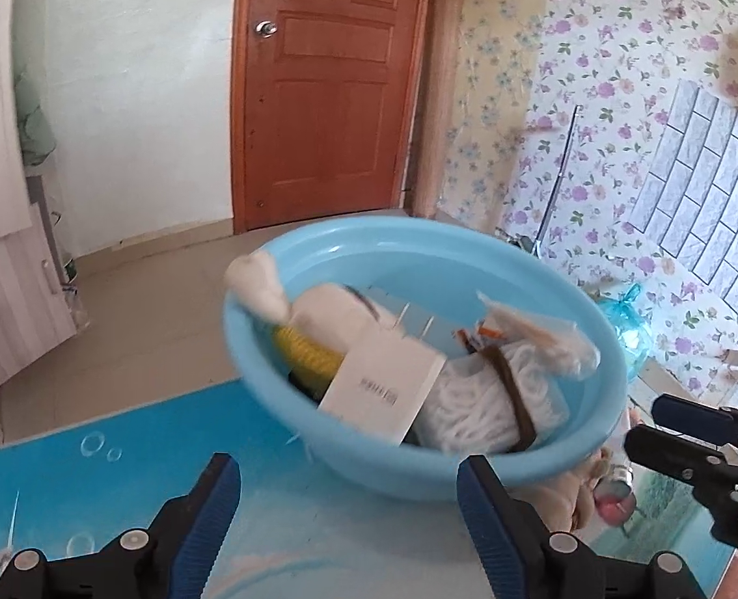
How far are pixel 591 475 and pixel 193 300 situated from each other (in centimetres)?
129.8

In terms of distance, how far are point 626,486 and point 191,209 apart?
166.4cm

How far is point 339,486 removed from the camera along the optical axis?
0.226 metres

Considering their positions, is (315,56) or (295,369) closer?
(295,369)

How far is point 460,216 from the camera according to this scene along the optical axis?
1902 millimetres

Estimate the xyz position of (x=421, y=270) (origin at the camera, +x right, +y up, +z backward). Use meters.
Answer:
(0.045, 0.025, -0.346)

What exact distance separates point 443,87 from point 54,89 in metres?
1.591

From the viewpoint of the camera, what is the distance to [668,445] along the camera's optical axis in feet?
0.436

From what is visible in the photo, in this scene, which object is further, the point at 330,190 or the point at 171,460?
the point at 330,190

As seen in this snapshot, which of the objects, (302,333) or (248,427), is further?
(248,427)

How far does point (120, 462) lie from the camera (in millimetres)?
214

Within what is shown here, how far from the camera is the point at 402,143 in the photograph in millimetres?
1923

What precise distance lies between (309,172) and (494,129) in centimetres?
84.3

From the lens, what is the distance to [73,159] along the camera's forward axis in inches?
42.82

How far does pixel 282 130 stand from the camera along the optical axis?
1547mm

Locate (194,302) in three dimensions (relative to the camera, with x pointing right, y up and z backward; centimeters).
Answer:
(-58.1, 0.3, -125.6)

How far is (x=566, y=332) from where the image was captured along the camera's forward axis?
0.661 feet

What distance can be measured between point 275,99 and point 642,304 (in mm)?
1594

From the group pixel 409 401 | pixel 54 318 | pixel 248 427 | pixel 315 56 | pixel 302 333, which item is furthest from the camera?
pixel 315 56

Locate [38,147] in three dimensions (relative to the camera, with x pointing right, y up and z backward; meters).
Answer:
(-0.892, 0.468, -0.766)

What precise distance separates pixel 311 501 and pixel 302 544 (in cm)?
2.9

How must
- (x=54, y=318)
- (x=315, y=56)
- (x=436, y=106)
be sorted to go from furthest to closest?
(x=436, y=106), (x=315, y=56), (x=54, y=318)

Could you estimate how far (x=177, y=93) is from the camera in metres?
1.217
